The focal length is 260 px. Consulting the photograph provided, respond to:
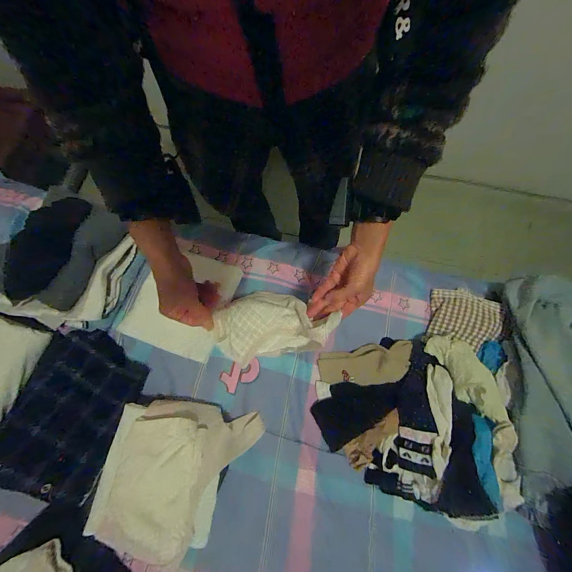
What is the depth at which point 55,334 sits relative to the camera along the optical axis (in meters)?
0.541

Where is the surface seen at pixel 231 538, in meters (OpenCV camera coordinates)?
(-0.101, 0.466, 0.488)

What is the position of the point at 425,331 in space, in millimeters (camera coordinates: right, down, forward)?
(321, 105, 609)

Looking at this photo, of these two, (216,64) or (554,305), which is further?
(554,305)

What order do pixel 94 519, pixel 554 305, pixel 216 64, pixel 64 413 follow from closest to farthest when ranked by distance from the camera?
pixel 216 64
pixel 94 519
pixel 64 413
pixel 554 305

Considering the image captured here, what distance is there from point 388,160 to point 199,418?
519mm

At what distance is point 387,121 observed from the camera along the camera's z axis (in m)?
0.301

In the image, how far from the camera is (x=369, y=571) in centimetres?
48.9

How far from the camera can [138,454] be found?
1.464 feet

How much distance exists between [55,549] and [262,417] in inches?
14.62

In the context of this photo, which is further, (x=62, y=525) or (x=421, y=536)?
(x=421, y=536)

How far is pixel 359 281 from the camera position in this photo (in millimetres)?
381

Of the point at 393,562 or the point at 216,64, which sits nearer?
the point at 216,64

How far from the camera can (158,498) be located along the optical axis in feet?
1.365

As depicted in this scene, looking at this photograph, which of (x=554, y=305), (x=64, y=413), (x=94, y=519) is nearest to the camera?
(x=94, y=519)

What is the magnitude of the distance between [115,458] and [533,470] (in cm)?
74.4

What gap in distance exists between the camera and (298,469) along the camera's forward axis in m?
0.524

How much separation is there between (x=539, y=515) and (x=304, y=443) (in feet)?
1.450

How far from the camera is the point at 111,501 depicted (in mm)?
429

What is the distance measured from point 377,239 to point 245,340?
25.7 centimetres

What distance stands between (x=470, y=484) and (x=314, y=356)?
0.348 metres

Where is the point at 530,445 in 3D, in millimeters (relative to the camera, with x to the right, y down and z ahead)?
(447, 292, 484)

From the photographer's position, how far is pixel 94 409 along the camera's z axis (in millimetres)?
506
